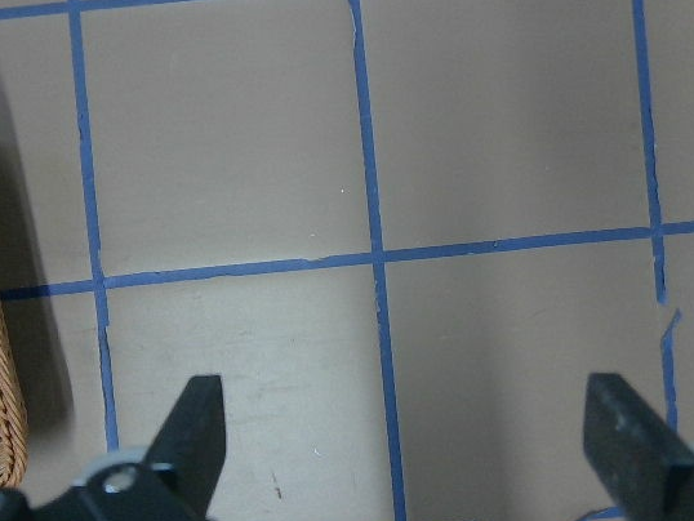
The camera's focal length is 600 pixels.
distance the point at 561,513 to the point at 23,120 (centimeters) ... 57.4
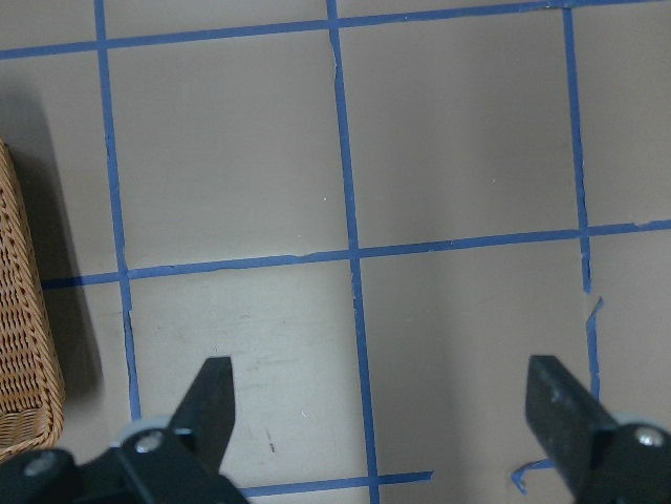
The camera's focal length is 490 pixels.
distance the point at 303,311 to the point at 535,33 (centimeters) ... 37.5
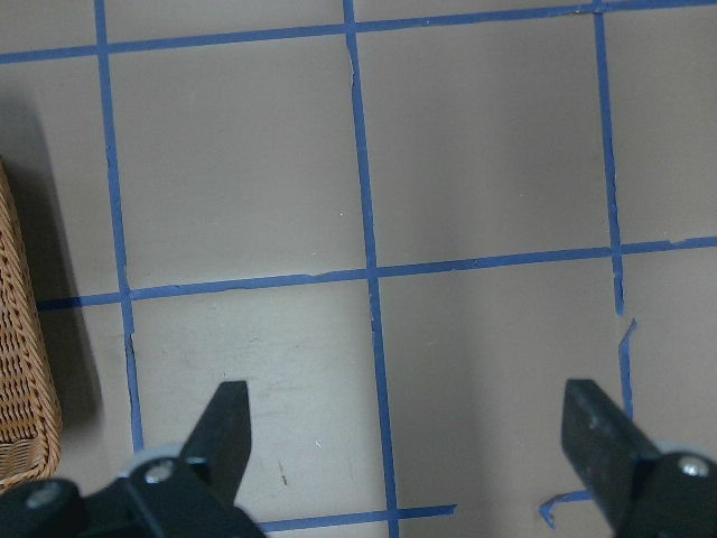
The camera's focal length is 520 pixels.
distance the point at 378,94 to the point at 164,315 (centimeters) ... 29.9
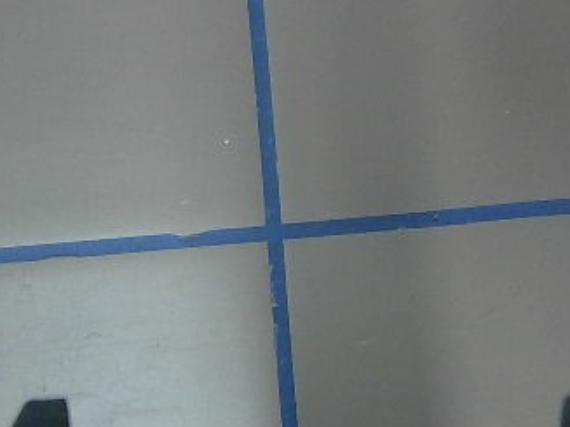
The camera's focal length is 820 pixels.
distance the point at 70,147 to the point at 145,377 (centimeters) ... 15.2
